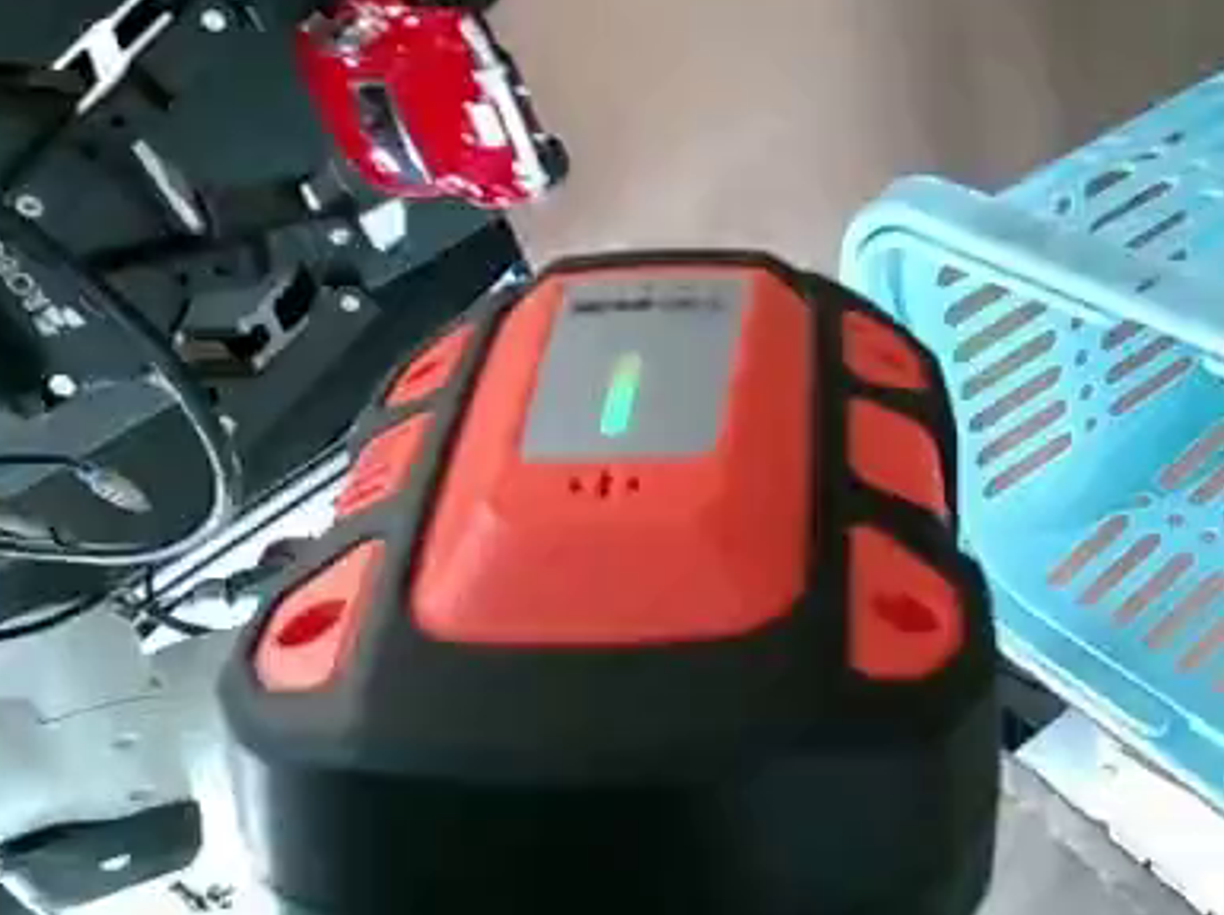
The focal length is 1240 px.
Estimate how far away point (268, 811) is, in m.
0.10
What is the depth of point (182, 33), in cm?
32.2
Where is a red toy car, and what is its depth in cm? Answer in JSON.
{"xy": [418, 93], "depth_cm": 34.2}
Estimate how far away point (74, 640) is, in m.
0.45
